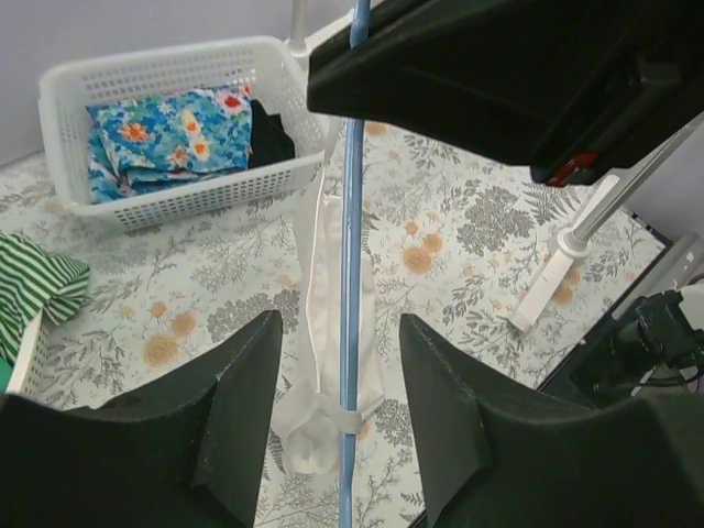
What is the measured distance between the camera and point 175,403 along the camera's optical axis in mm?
69

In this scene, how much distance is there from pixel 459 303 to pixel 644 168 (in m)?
0.277

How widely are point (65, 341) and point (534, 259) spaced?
65.5 cm

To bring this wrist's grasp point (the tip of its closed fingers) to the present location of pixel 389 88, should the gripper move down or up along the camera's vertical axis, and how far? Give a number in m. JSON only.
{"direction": "up", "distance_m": 0.076}

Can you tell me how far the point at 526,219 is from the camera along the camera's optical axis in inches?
27.60

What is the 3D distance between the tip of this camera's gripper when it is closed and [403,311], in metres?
0.453

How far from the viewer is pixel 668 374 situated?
597 mm

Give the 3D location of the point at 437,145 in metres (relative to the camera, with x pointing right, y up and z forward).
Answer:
(0.164, 0.214, 0.754)

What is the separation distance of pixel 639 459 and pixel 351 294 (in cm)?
13.8

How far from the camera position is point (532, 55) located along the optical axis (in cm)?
12.0

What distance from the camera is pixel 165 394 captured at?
7.5 centimetres

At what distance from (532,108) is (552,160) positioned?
0.018 m

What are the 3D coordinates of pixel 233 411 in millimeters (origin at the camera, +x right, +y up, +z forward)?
(-22, -29, 87)

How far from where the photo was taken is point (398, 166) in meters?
0.718

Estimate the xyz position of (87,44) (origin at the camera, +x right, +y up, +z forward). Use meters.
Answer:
(-0.361, 0.316, 0.602)

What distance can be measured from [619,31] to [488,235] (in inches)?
23.37

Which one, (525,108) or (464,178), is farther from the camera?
(464,178)

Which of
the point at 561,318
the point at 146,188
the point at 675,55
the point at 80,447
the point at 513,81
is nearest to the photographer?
the point at 80,447

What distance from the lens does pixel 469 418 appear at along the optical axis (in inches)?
2.72

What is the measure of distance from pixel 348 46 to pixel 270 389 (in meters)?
0.111

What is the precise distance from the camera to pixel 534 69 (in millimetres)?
124

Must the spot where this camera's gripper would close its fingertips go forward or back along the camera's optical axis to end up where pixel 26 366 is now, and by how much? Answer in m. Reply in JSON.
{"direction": "forward", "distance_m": 0.267}

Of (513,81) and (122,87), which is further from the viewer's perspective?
(122,87)

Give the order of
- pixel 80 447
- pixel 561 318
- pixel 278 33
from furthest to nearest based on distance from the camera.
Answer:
1. pixel 278 33
2. pixel 561 318
3. pixel 80 447

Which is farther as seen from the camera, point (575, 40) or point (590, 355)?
point (590, 355)

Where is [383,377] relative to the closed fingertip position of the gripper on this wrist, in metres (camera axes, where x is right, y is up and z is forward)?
(0.052, -0.121, 0.396)

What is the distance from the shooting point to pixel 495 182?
2.400 feet
